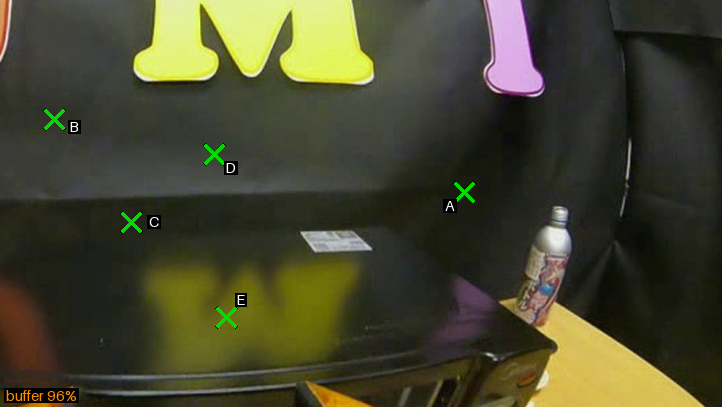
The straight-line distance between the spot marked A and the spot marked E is 53.7 cm.
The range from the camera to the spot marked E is 18.4 cm.
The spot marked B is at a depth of 39.9 cm.
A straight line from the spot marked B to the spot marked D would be 20.1 cm long.
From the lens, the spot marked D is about 49.1 cm away.
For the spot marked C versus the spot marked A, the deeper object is the spot marked A.
